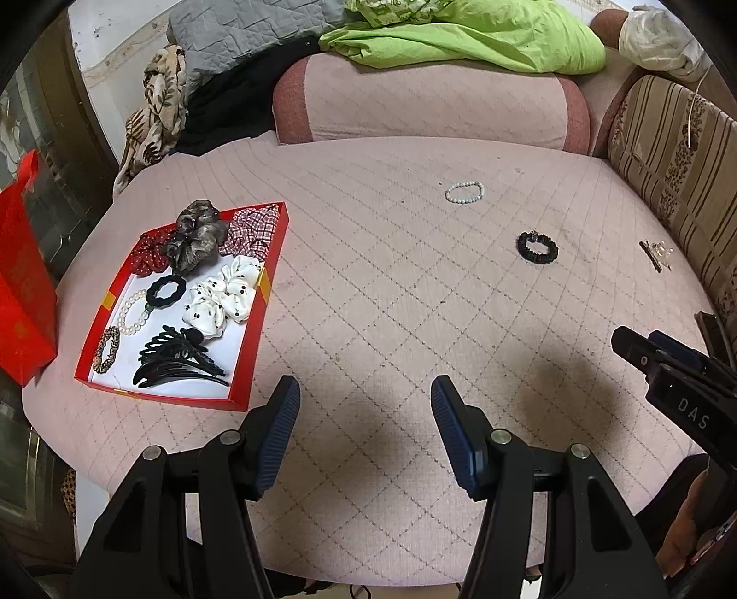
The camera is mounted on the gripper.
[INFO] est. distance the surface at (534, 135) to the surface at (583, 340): 54.7 centimeters.
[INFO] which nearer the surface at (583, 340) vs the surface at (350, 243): The surface at (583, 340).
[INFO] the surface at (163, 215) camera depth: 43.1 centimeters.
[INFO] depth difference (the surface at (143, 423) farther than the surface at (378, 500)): 3.3 centimeters.
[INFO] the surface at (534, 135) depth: 49.2 centimeters.
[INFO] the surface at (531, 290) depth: 26.6 centimeters.
